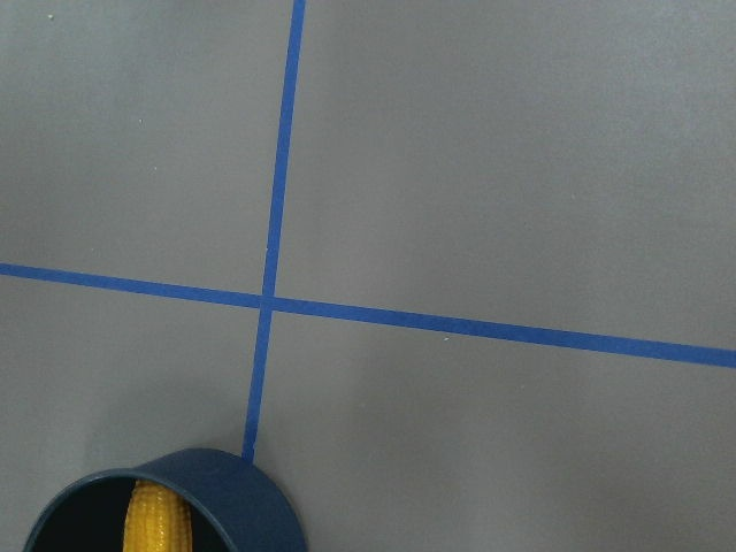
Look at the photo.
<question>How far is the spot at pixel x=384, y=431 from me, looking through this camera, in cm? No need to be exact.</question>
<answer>36 cm.</answer>
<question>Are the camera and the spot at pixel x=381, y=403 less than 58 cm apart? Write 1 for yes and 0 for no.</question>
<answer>1</answer>
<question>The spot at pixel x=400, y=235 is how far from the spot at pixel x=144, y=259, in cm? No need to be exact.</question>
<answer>21 cm.</answer>
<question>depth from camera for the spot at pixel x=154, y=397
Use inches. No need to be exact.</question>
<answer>16 in.</answer>
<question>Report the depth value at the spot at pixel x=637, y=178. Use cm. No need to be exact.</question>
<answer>32 cm.</answer>
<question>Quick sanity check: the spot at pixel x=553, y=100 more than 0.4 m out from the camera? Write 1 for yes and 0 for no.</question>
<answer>0</answer>
